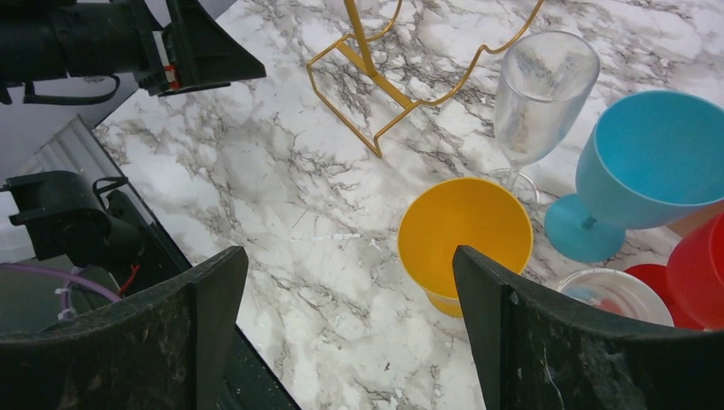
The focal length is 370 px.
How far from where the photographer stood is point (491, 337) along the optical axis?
0.349 feet

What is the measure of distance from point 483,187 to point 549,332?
0.606ft

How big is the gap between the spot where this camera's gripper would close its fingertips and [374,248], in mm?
275

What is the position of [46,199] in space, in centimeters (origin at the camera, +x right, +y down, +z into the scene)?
(-31.8, -0.8, 36.7)

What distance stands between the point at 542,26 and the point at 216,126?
1.537ft

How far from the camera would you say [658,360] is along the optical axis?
48 mm

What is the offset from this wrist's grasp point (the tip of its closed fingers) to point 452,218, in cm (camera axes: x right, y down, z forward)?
(7.2, -1.1, 13.1)

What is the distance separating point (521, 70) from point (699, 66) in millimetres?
340

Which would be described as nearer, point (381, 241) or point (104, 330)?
point (104, 330)

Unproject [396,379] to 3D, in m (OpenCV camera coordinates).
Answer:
(0.033, 0.172, 0.368)

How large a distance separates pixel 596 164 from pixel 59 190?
1.604 feet

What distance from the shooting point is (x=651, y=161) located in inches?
10.91

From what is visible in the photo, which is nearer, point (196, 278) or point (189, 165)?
point (196, 278)

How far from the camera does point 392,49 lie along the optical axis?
20.42 inches

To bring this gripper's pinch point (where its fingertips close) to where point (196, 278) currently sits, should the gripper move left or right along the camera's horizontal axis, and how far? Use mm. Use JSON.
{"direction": "left", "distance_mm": 43}

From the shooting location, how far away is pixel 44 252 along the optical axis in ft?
1.227

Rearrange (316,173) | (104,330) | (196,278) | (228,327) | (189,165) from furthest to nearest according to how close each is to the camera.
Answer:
(189,165) > (316,173) > (228,327) > (196,278) > (104,330)

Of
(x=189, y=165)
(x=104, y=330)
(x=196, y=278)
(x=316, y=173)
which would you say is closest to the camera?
(x=104, y=330)

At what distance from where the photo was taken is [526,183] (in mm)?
409

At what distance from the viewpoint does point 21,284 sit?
513 millimetres

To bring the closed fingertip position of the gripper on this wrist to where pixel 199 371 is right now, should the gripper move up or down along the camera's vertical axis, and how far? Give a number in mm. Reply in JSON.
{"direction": "down", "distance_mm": 28}

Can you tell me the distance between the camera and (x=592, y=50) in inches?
8.41

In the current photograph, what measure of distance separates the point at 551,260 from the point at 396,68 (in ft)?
1.023

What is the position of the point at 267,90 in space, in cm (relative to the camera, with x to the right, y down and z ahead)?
(-14.2, -17.2, 54.5)

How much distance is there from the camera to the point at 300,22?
58.0cm

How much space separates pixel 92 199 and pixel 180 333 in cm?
39.4

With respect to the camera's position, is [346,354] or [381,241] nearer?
[346,354]
